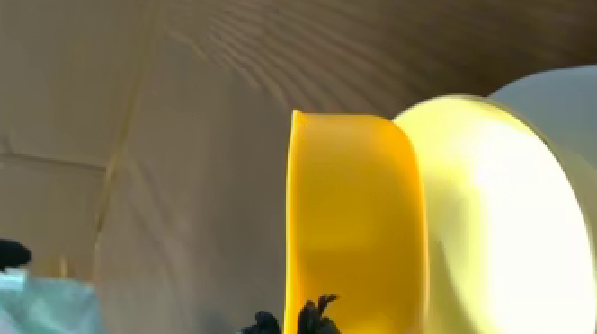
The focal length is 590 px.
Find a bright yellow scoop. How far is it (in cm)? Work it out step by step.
Location: (356, 214)
Opposite edges: (286, 237), (424, 239)
Size in the image = √((424 − 286)² + (239 − 237)²) = 138 px
Real size ≈ 3.1 cm
Depth = focal length × real size ÷ size in the image = 590 × 3.1 ÷ 138 = 13.3 cm
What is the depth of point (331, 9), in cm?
43.8
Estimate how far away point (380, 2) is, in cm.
38.5
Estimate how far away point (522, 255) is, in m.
0.21
